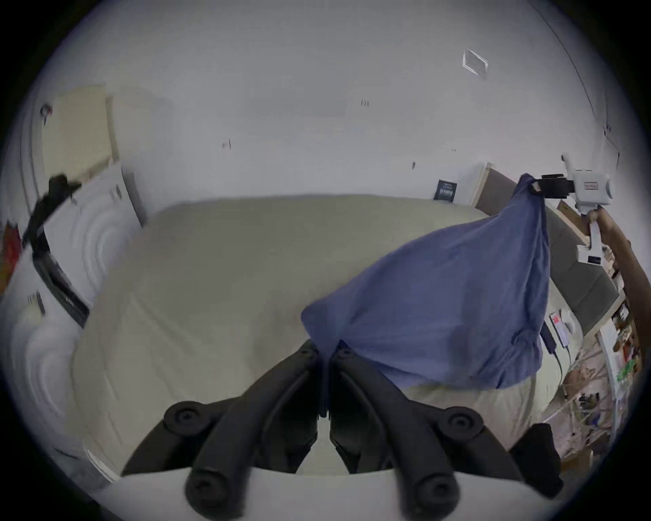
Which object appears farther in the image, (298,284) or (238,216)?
(238,216)

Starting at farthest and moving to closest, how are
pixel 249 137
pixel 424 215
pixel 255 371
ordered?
pixel 424 215
pixel 249 137
pixel 255 371

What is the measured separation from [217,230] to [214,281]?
27.1 centimetres

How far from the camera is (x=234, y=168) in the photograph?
796 millimetres

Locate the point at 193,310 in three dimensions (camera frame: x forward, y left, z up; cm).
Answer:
(39.1, 32.4, -12.0)

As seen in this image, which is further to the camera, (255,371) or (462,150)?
(462,150)

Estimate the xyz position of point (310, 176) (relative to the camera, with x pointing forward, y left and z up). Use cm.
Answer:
(89.9, 7.5, 42.6)

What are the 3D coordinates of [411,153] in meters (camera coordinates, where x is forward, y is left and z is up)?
(0.874, -0.468, 0.586)

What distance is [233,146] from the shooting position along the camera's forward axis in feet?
2.385

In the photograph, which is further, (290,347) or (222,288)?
(222,288)

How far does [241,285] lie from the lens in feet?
1.521

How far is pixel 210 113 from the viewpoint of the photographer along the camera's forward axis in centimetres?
58.6

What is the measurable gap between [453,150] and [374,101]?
57.7 centimetres

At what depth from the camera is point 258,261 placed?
21.09 inches

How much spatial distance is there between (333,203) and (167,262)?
72.4cm

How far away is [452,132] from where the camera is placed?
0.789 metres

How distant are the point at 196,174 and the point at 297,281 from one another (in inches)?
31.94

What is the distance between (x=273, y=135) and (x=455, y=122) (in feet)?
3.301

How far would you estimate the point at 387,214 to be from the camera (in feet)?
2.651

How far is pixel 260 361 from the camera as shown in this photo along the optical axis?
32.9 centimetres

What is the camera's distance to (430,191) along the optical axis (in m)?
1.051

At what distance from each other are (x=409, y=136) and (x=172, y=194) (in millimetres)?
1309

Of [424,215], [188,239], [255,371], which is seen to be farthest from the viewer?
[424,215]
